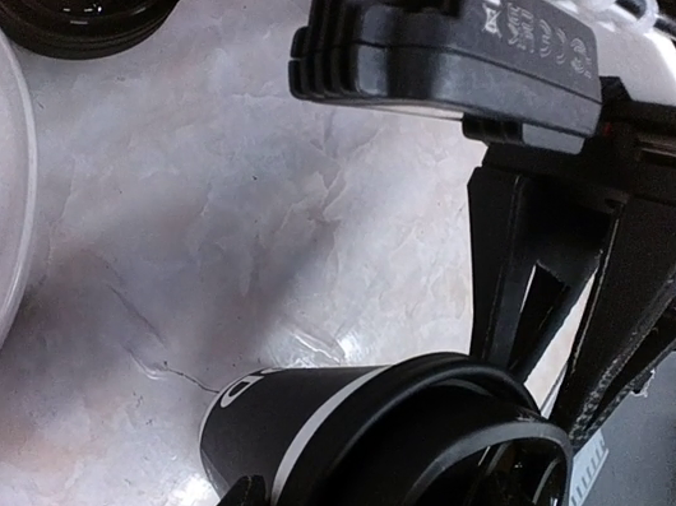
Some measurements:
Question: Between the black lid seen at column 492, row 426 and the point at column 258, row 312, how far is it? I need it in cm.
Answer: 13 cm

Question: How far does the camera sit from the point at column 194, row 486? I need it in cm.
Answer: 17 cm

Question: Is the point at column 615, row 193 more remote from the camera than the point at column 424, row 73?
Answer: Yes

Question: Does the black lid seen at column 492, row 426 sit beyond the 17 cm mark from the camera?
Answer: No

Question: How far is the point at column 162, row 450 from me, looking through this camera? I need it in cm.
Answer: 16 cm

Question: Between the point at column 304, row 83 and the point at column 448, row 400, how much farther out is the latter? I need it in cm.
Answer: 2 cm

